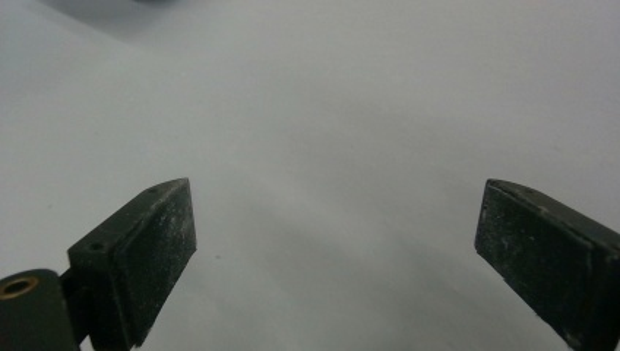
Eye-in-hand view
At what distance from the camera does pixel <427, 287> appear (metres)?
I'd say 0.109 metres.
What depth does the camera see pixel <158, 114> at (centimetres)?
15.7 centimetres from the camera.
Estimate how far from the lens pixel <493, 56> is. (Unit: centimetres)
16.2 centimetres, roughly.
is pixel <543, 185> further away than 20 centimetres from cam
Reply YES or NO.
NO.
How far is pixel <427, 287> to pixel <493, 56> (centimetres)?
~12.5 centimetres
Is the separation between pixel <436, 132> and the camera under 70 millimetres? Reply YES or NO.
NO.
